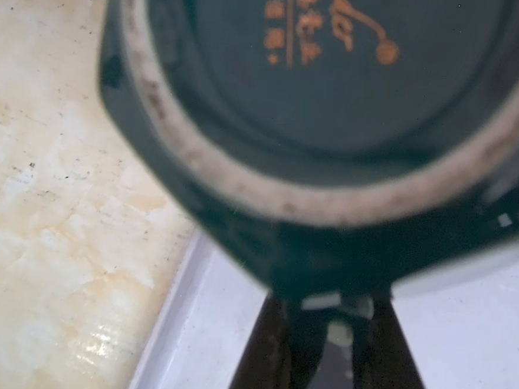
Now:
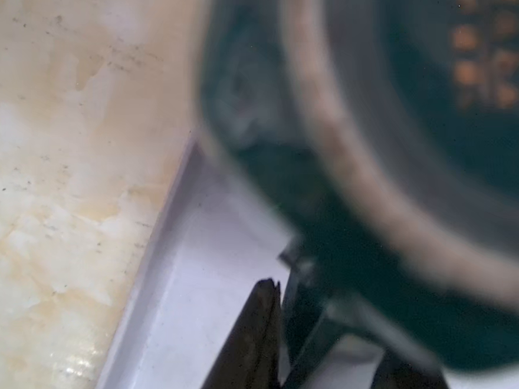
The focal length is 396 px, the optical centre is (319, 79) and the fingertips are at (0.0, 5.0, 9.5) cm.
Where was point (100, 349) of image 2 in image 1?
[143, 327]
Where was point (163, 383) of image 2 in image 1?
[197, 362]
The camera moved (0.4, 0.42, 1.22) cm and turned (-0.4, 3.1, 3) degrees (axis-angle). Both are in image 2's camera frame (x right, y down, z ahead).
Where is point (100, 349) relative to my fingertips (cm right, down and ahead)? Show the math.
Match in image 1: (143, 327)
Lens distortion: small
Without the rotation = (143, 327) rotated by (0.4, -3.1, -3) degrees = (131, 339)
Disparity in x = 131 − 100 = 31 px
Pixels from centre = 131 − 319 = -188 px
Depth = (focal length × move right − pixels from centre × move ahead) / disparity = (396 × 0.4 − (-188) × 1.22) / 31 = (158.4 − (-229.36)) / 31 = 387.76 / 31 = 12.5 cm
Right of the camera ≈ -6.9 cm
Down from the camera ≈ 8.0 cm
Offset = (right, down, depth) − fingertips = (-6.9, 8.0, 12.5) − (0.0, 5.0, 9.5) = (-6.9, 3.0, 3.0) cm
Between the fingers? no
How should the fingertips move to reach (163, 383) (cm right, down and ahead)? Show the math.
Match in image 1: (197, 362)
Lens distortion: small
Without the rotation = (197, 362) rotated by (0.4, -3.1, -3) degrees = (189, 369)
Disparity in x = 189 − 163 = 26 px
Pixels from centre = 189 − 319 = -130 px
Depth = (focal length × move right − pixels from centre × move ahead) / disparity = (396 × 0.4 − (-130) × 1.22) / 26 = (158.4 − (-158.6)) / 26 = 317 / 26 = 12.2 cm
Right of the camera ≈ -4.8 cm
Down from the camera ≈ 8.8 cm
Offset = (right, down, depth) − fingertips = (-4.8, 8.8, 12.2) − (0.0, 5.0, 9.5) = (-4.8, 3.8, 2.7) cm
Between the fingers? no
